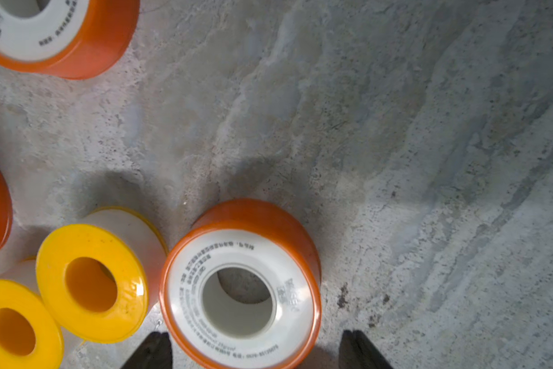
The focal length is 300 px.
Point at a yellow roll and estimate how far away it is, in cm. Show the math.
Location: (107, 288)
Opposite edges: (63, 326), (138, 214)
Size in the image = sqrt((138 - 63)^2 + (326 - 214)^2) = 135 px
Physical size ≈ 6.3 cm
Depth = focal length * physical size / size in the image = 300 * 6.3 / 135 = 14.0 cm
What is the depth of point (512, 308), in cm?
13.2
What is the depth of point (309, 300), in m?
0.123
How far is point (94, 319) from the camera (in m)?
0.147
